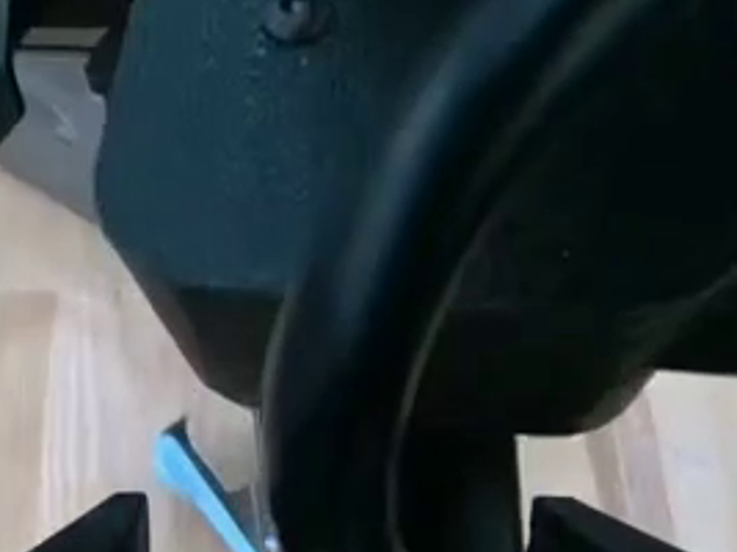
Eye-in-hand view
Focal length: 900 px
In camera coordinates, the spot at (255, 6) has a depth of 0.07 metres.
The vector from the spot at (702, 534) to the spot at (666, 412) has a length of 0.04 metres.
Of the spot at (702, 534) and the spot at (561, 382), the one nearer the lens is the spot at (561, 382).
